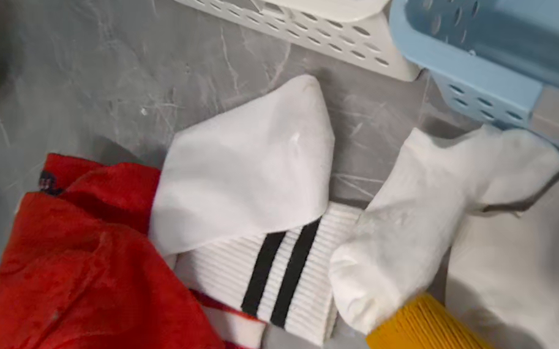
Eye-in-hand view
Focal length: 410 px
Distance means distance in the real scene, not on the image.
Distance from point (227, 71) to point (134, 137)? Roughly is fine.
Somewhere around 0.08m.

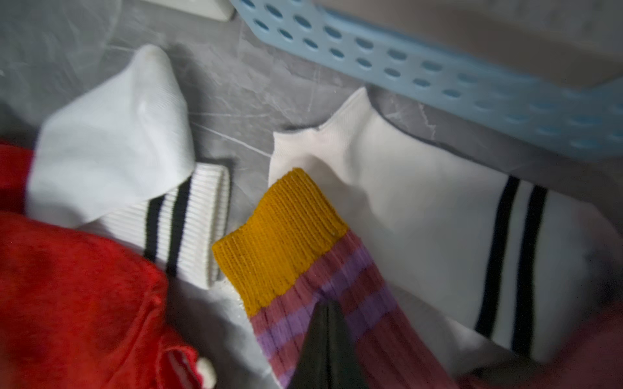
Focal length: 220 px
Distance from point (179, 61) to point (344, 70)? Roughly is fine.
Somewhere around 0.11m.

